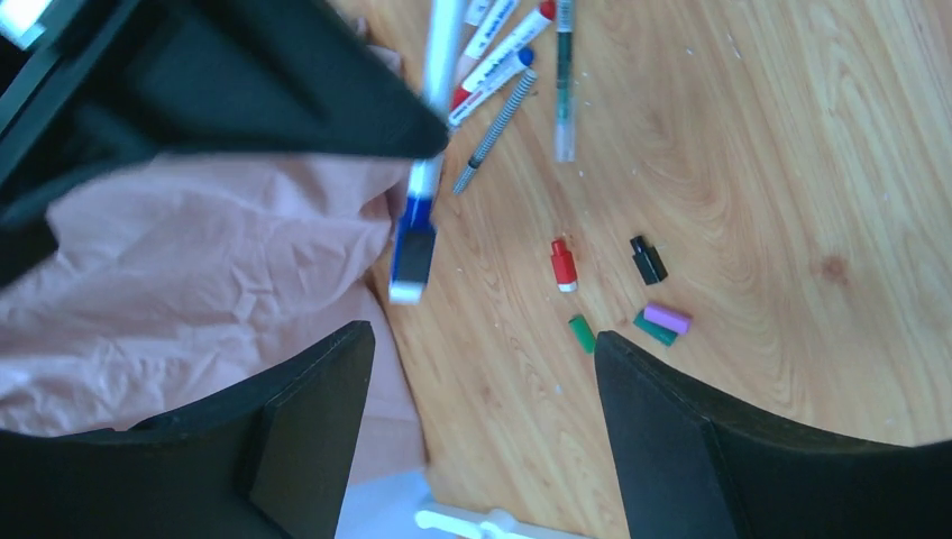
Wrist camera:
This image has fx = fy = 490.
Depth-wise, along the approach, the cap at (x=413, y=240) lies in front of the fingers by 1.3 in.
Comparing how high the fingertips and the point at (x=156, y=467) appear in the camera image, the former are higher.
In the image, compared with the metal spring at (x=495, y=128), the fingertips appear lower.
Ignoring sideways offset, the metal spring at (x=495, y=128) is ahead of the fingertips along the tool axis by 9.5 in.
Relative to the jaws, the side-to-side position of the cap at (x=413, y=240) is 1.0 in left.
